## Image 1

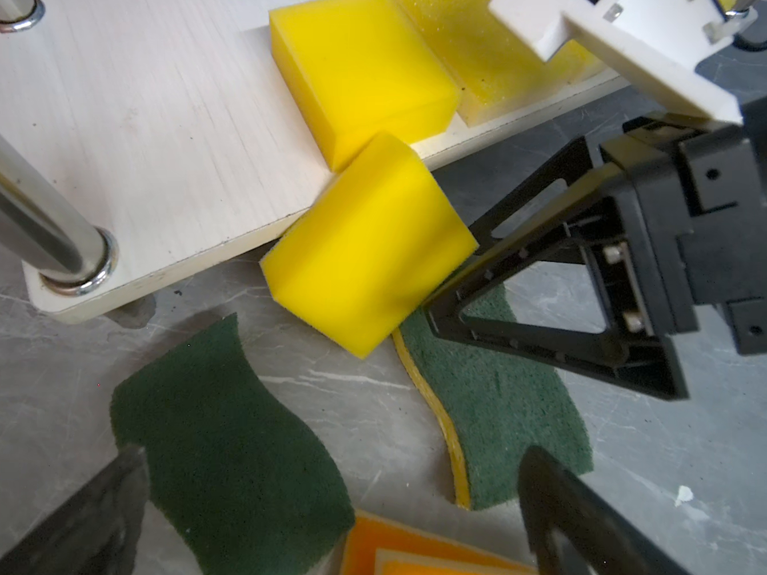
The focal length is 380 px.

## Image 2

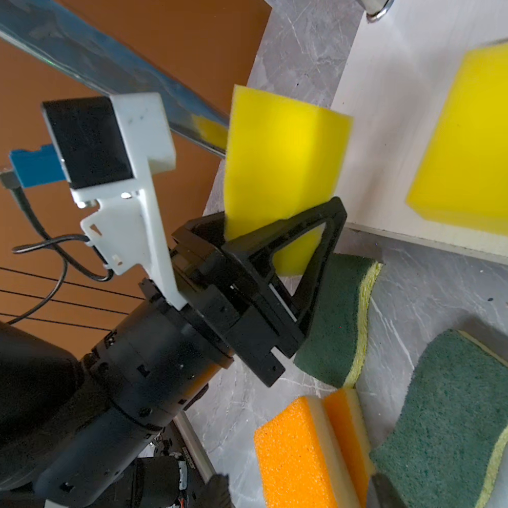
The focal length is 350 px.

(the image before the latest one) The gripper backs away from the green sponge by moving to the right.
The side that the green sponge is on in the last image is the right.
